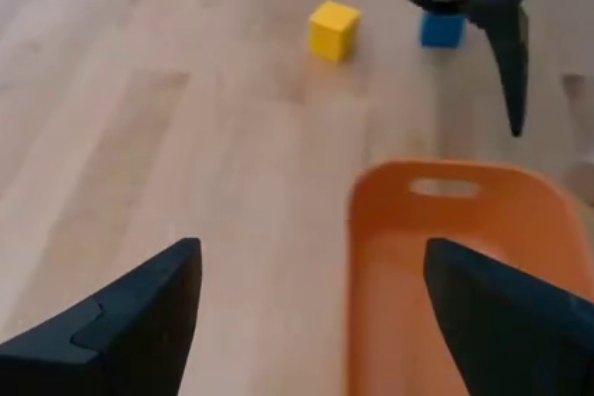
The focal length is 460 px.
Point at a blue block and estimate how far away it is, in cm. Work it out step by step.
Location: (440, 27)
Edges: (420, 29), (462, 32)
Span in the image = √((462 - 420)² + (32 - 29)²) = 42 px
Actual span ≈ 3.2 cm
Depth = focal length · actual span / span in the image = 460 · 3.2 / 42 = 35.0 cm
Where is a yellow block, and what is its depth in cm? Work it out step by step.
Location: (331, 21)
Edges: (326, 58), (338, 3)
Span in the image = √((338 - 326)² + (58 - 3)²) = 56 px
Actual span ≈ 4.4 cm
Depth = focal length · actual span / span in the image = 460 · 4.4 / 56 = 36.1 cm
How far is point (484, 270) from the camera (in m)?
0.085
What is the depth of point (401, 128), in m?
0.324
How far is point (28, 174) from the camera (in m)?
0.310
